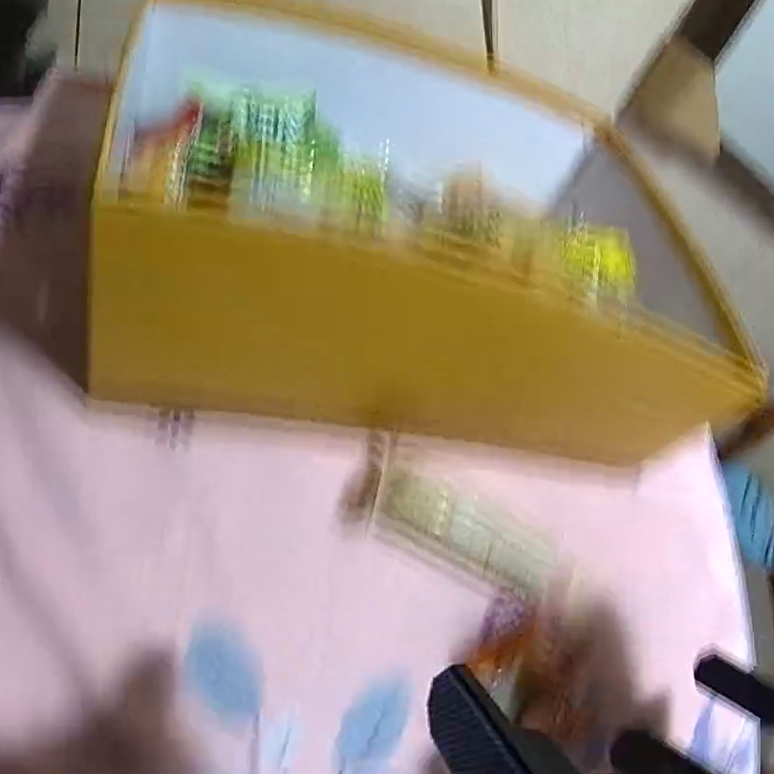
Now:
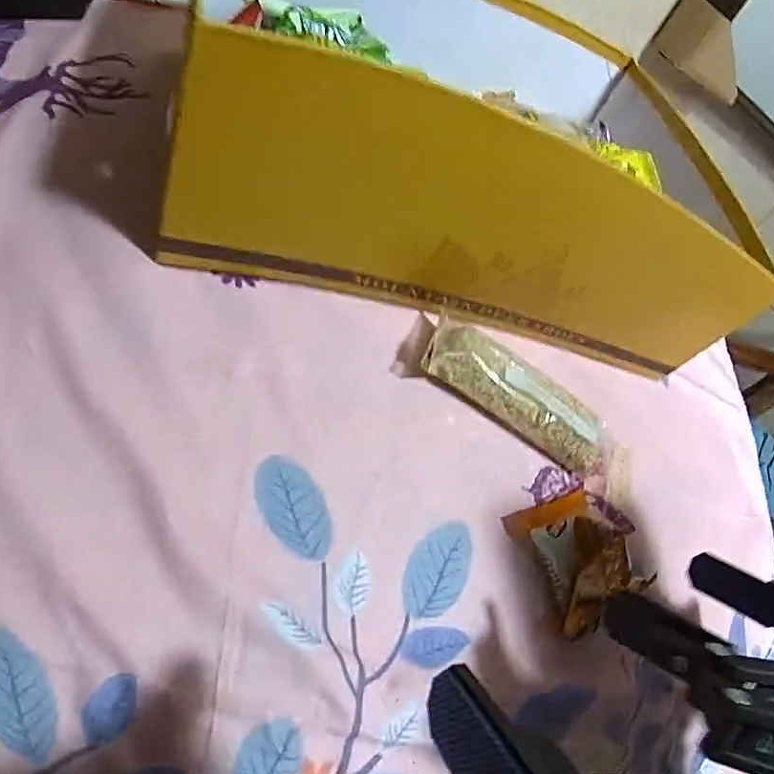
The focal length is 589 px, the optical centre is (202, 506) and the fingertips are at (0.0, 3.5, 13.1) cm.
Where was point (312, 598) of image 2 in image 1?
[244, 759]
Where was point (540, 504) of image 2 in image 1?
[483, 650]
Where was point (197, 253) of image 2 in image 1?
[132, 390]
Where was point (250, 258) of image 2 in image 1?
[189, 394]
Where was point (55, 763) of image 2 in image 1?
out of view
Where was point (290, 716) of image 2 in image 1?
out of view
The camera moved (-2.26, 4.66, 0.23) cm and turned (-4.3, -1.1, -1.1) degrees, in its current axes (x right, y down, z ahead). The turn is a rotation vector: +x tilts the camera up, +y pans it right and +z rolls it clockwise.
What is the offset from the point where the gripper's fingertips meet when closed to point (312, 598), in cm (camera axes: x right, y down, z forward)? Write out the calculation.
Match in image 1: (244, 759)
Lens distortion: too large to triangulate
Estimated depth ≈ 20.9 cm
Right of the camera = (x - centre x) · depth / focal length = (312 - 202) · 20.9 / 589 = 3.9 cm
Down from the camera = (y - centre y) · depth / focal length = (598 - 506) · 20.9 / 589 = 3.3 cm
From the fingertips = (right, down, depth) - fingertips = (3.9, 3.3, 20.9) - (0.0, 3.5, 13.1) = (3.9, -0.2, 7.8) cm
Between the fingers? no
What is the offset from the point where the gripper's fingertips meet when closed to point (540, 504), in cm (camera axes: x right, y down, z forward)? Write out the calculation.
Match in image 1: (483, 650)
Lens distortion: too large to triangulate
Estimated depth ≈ 23.1 cm
Right of the camera ≈ 15.1 cm
Down from the camera ≈ -0.1 cm
From the fingertips = (right, down, depth) - fingertips = (15.1, -0.1, 23.1) - (0.0, 3.5, 13.1) = (15.1, -3.6, 10.0) cm
Between the fingers? no
